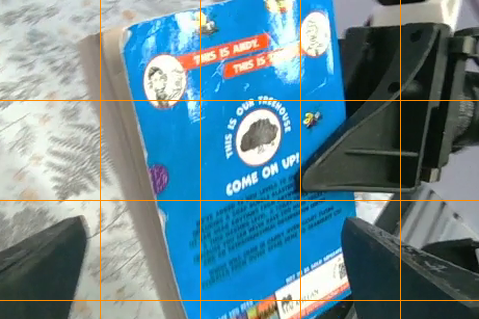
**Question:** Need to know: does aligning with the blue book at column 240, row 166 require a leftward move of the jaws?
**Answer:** No

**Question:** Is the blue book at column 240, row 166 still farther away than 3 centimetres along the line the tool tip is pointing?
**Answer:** Yes

